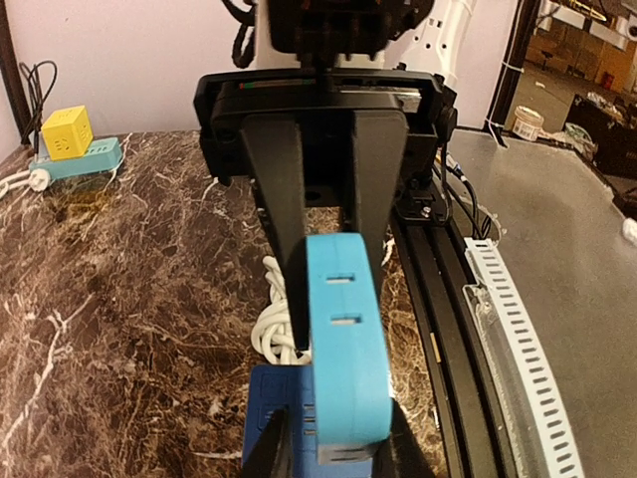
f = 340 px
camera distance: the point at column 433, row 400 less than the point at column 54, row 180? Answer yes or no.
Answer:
Yes
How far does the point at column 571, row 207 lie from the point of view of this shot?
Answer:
Roughly 45.1 cm
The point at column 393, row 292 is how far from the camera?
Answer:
Roughly 31.6 cm
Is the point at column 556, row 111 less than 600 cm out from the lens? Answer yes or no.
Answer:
Yes
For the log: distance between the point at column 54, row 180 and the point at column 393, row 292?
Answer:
Roughly 51.3 cm
